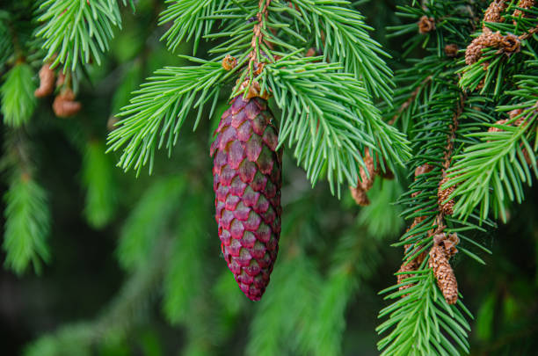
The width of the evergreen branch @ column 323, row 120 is 47 millimetres.
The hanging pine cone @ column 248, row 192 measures 31 millimetres across.
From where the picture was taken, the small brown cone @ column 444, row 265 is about 269 millimetres away.
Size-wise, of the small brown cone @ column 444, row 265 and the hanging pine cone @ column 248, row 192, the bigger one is the hanging pine cone.
